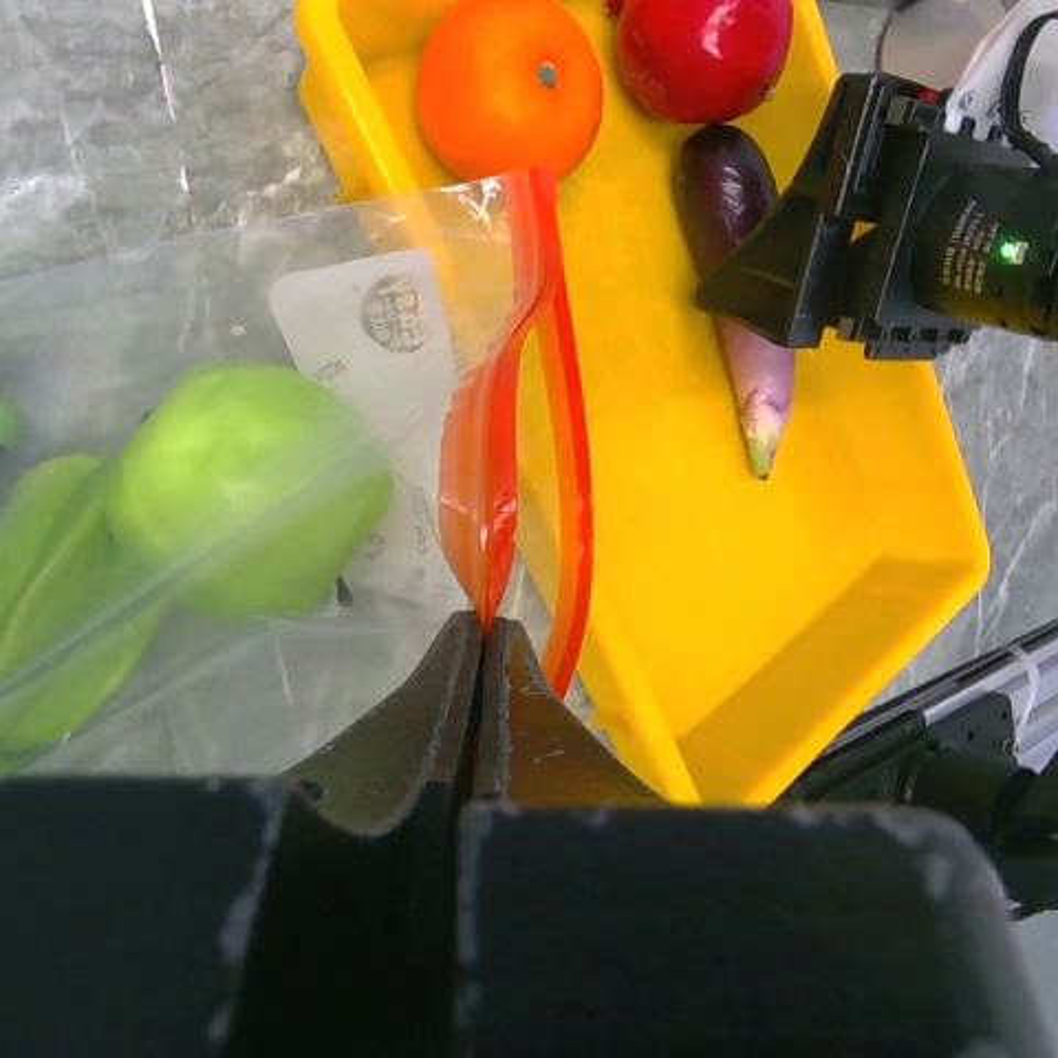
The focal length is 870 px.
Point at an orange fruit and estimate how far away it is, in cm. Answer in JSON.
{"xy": [512, 76], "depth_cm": 32.0}
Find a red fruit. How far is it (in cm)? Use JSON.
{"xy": [697, 60], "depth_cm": 36.6}
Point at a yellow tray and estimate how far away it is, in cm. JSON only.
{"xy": [757, 605], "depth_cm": 46.8}
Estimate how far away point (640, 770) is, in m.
0.377
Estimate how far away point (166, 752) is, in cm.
31.6
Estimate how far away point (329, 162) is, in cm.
34.3
